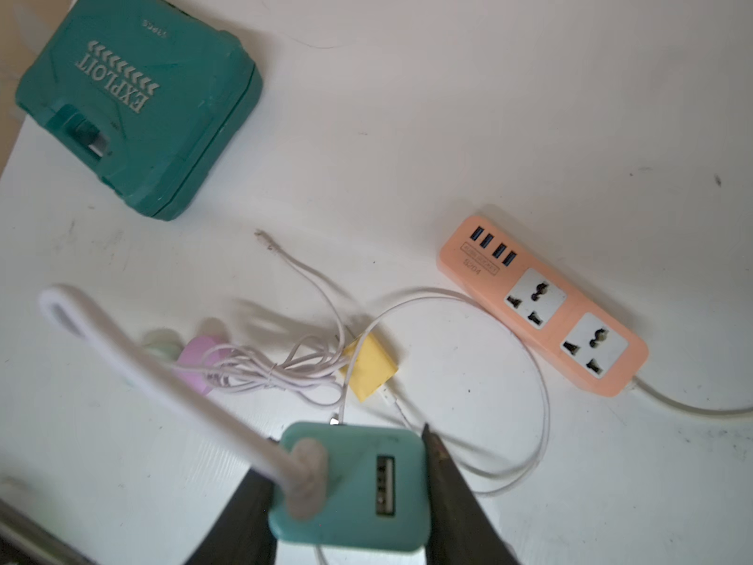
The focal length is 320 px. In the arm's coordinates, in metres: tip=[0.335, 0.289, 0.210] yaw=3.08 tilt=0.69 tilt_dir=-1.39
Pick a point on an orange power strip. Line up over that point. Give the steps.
Orange power strip: at (540, 302)
Going straight down, the gripper lands at: (346, 457)
Gap right in the image ≈ 0.120 m
Gap up in the image ≈ 0.063 m
Image right, in the arm's axes = (cos(yaw), sin(yaw)) = (cos(3.08), sin(3.08)) = (-0.998, 0.062)
Image up, in the arm's axes = (-sin(yaw), cos(yaw)) = (-0.062, -0.998)
Move = gap right * image right + gap up * image up = 0.120 * (-0.998, 0.062) + 0.063 * (-0.062, -0.998) = (-0.124, -0.055) m
Target = tip + move = (0.335, 0.289) + (-0.124, -0.055) = (0.211, 0.234) m
Distance to move = sqrt((-0.124)^2 + (-0.055)^2) = 0.136 m
Lined up before the move (within 0.02 m)? 0.136 >= 0.02, so no
